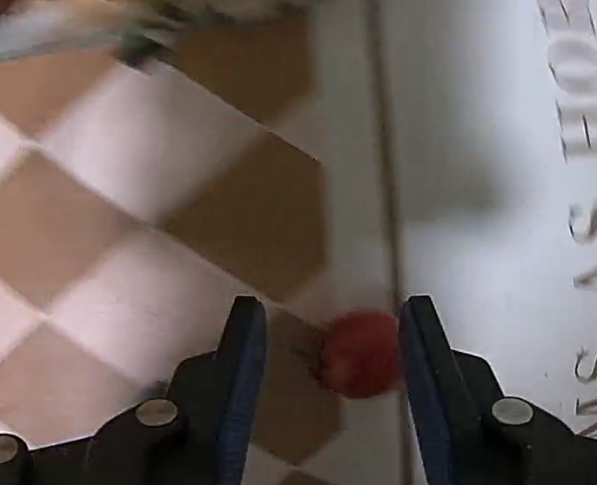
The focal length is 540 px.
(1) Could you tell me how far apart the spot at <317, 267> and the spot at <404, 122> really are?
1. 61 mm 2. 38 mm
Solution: 1
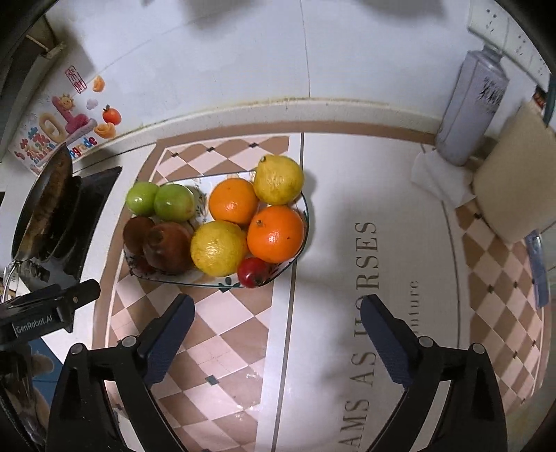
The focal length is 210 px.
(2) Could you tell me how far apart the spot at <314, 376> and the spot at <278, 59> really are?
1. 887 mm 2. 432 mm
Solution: 2
